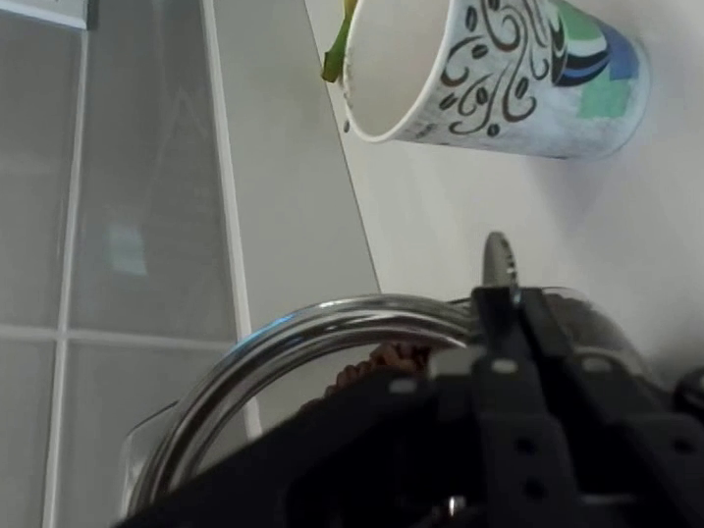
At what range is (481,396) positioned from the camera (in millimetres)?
118

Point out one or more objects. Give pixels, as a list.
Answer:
- thin metal utensil (499, 263)

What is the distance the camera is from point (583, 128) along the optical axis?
0.302 metres

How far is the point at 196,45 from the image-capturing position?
0.624 m

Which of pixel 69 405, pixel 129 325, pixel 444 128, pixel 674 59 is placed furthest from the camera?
pixel 129 325

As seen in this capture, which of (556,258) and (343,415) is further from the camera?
(556,258)

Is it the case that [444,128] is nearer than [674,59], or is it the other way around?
[444,128]

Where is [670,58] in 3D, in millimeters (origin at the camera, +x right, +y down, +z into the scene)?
(136, -88, 304)

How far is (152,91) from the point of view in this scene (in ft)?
1.851

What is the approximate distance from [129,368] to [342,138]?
279mm

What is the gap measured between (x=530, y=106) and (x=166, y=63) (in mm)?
393

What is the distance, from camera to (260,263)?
0.481m

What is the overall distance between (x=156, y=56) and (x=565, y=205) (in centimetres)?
38.5

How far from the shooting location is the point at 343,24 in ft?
1.909

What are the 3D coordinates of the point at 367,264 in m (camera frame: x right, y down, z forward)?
(0.011, 0.000, 0.518)

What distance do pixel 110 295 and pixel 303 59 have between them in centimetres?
32.6

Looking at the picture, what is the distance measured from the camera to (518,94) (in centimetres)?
27.7

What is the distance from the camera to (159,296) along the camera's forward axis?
1.464 ft
